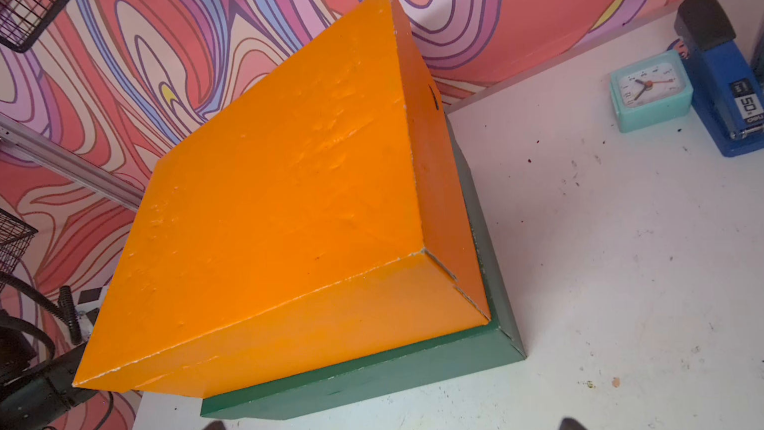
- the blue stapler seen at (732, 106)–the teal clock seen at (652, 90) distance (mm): 73
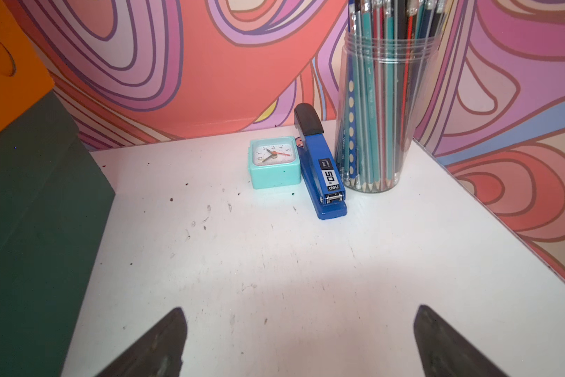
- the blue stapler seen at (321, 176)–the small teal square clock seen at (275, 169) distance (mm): 61
